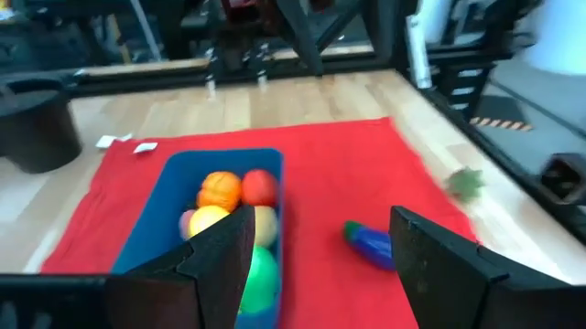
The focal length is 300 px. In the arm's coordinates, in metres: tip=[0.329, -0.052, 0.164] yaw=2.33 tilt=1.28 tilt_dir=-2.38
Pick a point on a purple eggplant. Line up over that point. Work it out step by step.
Purple eggplant: pixel (369, 240)
Where the gripper would land: below the image
Gap right in the image ~ 0.055 m
Gap up in the image ~ 0.105 m
Image right, in the arm's axes = (cos(yaw), sin(yaw)) = (cos(2.33), sin(2.33)) = (-0.688, 0.725)
Image up, in the arm's axes = (-sin(yaw), cos(yaw)) = (-0.725, -0.688)
Move = gap right * image right + gap up * image up = 0.055 * (-0.688, 0.725) + 0.105 * (-0.725, -0.688) = (-0.114, -0.032) m
Goal = tip + move = (0.329, -0.052) + (-0.114, -0.032) = (0.215, -0.084) m
Distance to move = sqrt((-0.114)**2 + (-0.032)**2) = 0.118 m
Lined up before moving (within 0.02 m)? 0.118 >= 0.02, so no
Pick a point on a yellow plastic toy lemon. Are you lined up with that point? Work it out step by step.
Yellow plastic toy lemon: pixel (206, 216)
Where the gripper would land: below the image
Gap right in the image ~ -0.097 m
Gap up in the image ~ 0.120 m
Image right, in the arm's axes = (cos(yaw), sin(yaw)) = (cos(2.33), sin(2.33)) = (-0.688, 0.725)
Image up, in the arm's axes = (-sin(yaw), cos(yaw)) = (-0.725, -0.688)
Move = gap right * image right + gap up * image up = -0.097 * (-0.688, 0.725) + 0.120 * (-0.725, -0.688) = (-0.020, -0.153) m
Goal = tip + move = (0.329, -0.052) + (-0.020, -0.153) = (0.309, -0.205) m
Distance to move = sqrt((-0.020)**2 + (-0.153)**2) = 0.154 m
Lined up (within 0.02 m)? 0.154 >= 0.02, so no
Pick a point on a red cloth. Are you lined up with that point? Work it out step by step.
Red cloth: pixel (354, 172)
Where the gripper would land: below the image
Gap right in the image ~ 0.064 m
Gap up in the image ~ 0.234 m
Image right, in the arm's axes = (cos(yaw), sin(yaw)) = (cos(2.33), sin(2.33)) = (-0.688, 0.725)
Image up, in the arm's axes = (-sin(yaw), cos(yaw)) = (-0.725, -0.688)
Move = gap right * image right + gap up * image up = 0.064 * (-0.688, 0.725) + 0.234 * (-0.725, -0.688) = (-0.214, -0.115) m
Goal = tip + move = (0.329, -0.052) + (-0.214, -0.115) = (0.115, -0.167) m
Distance to move = sqrt((-0.214)**2 + (-0.115)**2) = 0.243 m
Lined up (within 0.02 m)? 0.243 >= 0.02, so no
